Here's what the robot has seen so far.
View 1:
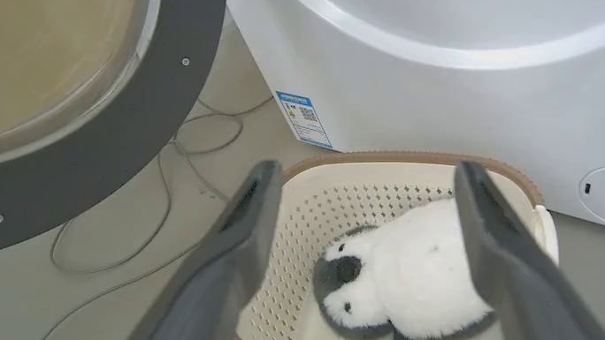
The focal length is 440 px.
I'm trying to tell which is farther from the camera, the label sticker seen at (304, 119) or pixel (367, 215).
the label sticker seen at (304, 119)
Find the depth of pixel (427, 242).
41.8 centimeters
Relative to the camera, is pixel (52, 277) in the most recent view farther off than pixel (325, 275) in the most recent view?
yep
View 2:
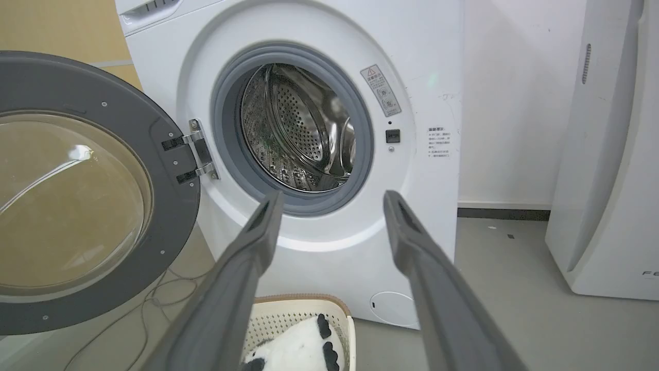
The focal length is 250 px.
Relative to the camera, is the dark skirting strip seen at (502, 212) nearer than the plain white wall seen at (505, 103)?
nope
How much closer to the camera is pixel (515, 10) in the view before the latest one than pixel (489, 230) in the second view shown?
51.5 centimeters
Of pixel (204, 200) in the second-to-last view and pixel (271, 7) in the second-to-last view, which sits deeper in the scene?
pixel (204, 200) in the second-to-last view
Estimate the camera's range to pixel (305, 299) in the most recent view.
55.3 centimeters
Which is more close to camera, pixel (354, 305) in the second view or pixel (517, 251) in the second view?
pixel (354, 305) in the second view
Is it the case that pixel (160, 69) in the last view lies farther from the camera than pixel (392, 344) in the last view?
nope
